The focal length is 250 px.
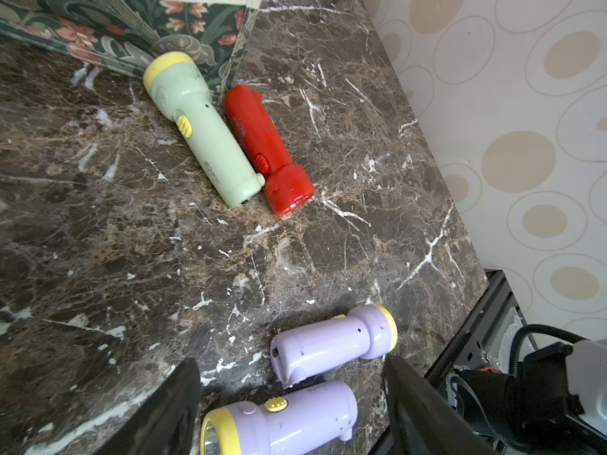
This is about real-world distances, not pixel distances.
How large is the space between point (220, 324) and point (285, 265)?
80 millimetres

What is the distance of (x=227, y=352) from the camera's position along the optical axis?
198 millimetres

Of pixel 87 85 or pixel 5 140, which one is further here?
pixel 87 85

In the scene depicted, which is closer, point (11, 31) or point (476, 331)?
point (11, 31)

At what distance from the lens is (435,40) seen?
21.18 inches

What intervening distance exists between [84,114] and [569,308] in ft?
2.47

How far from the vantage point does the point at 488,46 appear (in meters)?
0.48

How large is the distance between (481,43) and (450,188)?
0.841ft

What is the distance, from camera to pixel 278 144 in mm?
242

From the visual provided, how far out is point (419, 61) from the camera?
0.57 meters

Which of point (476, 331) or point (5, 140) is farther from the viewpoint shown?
point (476, 331)

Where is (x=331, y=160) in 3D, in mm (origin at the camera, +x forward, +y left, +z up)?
(338, -36, 82)

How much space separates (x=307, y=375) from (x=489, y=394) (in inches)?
9.21

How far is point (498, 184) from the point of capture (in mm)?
522

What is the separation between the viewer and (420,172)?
0.47 m

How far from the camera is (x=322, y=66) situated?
1.271ft

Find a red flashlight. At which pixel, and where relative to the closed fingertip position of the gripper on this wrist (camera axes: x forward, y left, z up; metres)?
(264, 145), offset (0.142, 0.032, 0.122)

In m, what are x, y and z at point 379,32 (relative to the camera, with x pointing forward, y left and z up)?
(0.609, -0.177, 0.429)
